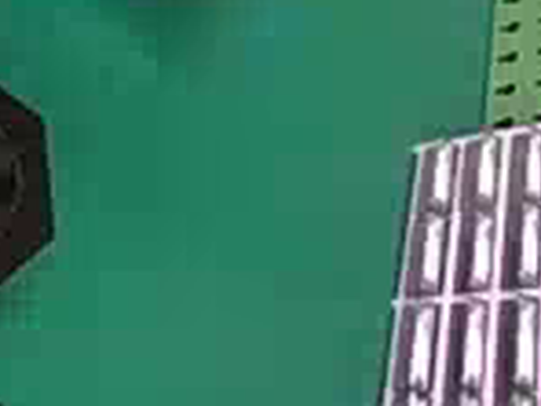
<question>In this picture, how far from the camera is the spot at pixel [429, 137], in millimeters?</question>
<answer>784 millimeters</answer>
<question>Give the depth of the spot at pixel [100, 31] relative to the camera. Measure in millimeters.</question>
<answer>435 millimeters</answer>
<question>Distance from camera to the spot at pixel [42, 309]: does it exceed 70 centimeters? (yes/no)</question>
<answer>No</answer>
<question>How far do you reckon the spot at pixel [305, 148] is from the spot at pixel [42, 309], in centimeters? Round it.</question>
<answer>26 centimeters</answer>
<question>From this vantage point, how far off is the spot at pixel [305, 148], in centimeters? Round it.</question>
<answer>59 centimeters</answer>
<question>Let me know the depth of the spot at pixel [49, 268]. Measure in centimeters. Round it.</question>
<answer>39 centimeters</answer>
